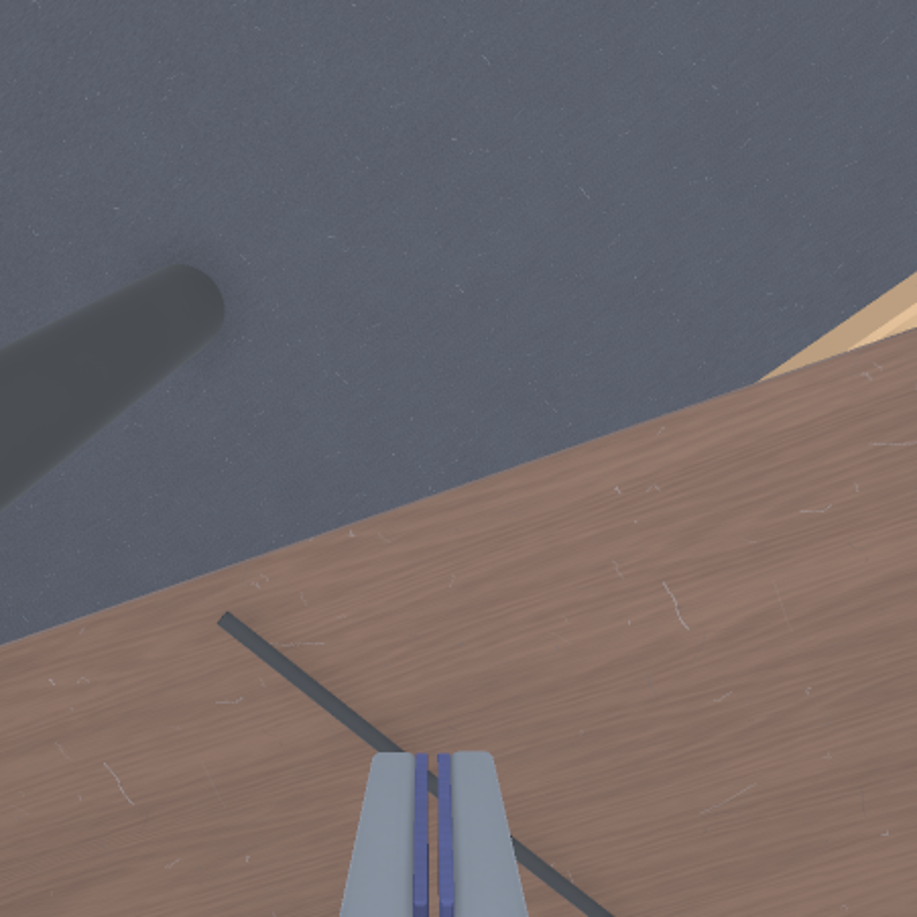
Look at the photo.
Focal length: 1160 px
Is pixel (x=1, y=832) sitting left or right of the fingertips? left
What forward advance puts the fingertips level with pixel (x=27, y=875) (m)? 0.235 metres
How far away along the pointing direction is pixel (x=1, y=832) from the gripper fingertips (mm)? 236 millimetres
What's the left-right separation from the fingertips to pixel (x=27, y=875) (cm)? 13.9 centimetres left
